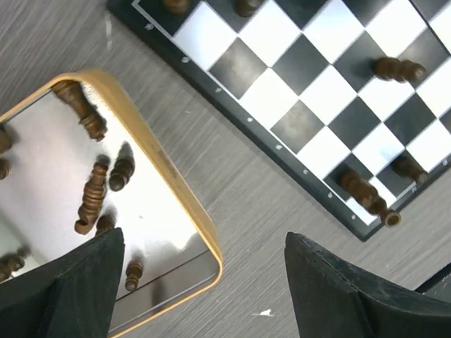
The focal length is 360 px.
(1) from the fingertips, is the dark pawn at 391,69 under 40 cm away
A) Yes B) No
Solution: A) Yes
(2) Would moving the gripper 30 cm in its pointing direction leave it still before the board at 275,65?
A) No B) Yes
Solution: A) No
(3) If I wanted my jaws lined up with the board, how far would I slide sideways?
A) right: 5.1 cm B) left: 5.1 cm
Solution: A) right: 5.1 cm
